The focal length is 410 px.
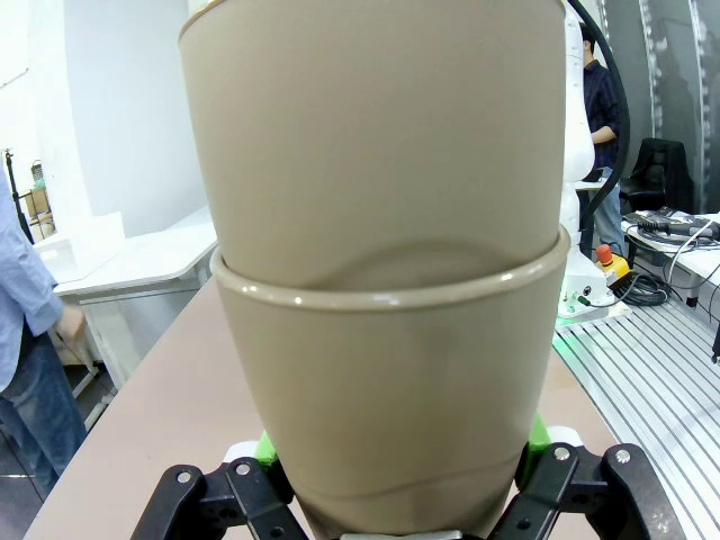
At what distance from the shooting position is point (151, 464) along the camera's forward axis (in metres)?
0.376

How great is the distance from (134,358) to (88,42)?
1.767 meters

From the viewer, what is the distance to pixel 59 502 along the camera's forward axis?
12.18 inches

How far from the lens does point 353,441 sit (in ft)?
0.230

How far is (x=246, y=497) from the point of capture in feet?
0.277

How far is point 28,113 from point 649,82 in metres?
5.081

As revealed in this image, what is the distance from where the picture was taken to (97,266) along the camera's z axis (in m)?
1.210

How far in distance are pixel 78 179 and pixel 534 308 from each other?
219.8 cm

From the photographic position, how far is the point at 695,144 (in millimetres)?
2190

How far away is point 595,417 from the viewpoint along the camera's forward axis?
358 millimetres

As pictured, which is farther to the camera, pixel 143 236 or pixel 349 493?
pixel 143 236

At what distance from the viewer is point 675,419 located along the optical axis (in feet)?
1.543

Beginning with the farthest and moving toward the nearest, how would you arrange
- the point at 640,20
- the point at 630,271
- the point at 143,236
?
the point at 640,20
the point at 143,236
the point at 630,271

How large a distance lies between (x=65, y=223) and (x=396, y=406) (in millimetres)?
2296

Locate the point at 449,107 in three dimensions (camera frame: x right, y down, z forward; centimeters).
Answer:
(1.1, -2.2, 4.9)

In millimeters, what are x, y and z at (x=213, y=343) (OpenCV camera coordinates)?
(-235, 106, 619)

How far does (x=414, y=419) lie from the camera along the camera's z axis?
0.066 metres

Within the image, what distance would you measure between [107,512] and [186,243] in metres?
1.127

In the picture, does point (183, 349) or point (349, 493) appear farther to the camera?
point (183, 349)

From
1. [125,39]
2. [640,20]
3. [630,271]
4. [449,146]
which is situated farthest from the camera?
[640,20]

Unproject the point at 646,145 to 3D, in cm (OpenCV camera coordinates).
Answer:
(190.5, -87.5, 215.2)

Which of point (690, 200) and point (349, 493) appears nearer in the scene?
point (349, 493)

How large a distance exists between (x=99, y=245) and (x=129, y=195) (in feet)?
3.219
